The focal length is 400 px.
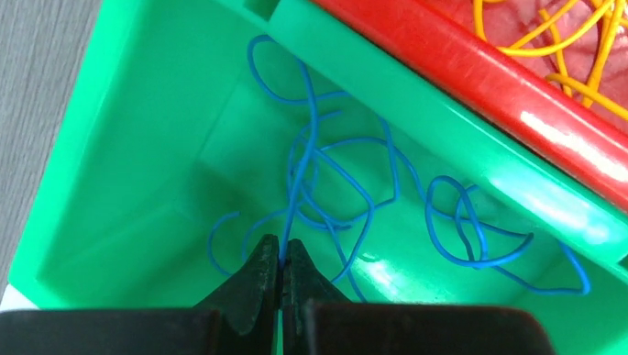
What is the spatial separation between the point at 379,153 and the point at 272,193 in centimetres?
4.9

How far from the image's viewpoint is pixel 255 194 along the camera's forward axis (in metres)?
0.176

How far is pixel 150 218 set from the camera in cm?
16.7

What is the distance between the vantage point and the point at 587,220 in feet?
0.249

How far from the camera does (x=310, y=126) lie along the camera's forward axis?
0.159 meters

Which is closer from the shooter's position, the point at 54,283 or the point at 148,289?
the point at 54,283

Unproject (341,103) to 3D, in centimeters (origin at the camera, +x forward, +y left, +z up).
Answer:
(15.7, -1.0, 2.9)

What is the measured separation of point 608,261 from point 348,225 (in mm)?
100

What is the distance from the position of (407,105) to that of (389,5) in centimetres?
1.9

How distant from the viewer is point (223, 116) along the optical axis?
0.551 feet

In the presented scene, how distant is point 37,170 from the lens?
20.6cm

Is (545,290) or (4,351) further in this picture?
(545,290)

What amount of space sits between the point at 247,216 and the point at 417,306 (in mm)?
149

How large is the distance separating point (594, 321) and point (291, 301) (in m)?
0.098

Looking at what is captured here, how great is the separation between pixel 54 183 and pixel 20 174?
0.459ft

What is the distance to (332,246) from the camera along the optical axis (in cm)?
17.2

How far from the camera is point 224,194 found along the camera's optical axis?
179 mm

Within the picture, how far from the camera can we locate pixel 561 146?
7.4cm

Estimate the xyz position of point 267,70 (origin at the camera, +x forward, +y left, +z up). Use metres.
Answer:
(0.159, 0.019, 0.042)

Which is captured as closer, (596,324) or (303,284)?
(303,284)

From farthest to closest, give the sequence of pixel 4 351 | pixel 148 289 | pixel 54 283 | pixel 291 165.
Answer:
pixel 291 165 → pixel 148 289 → pixel 54 283 → pixel 4 351

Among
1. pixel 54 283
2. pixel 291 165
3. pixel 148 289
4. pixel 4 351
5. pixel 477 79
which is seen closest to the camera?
pixel 4 351

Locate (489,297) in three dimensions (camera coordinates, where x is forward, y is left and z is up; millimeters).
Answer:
(162, -70, -49)
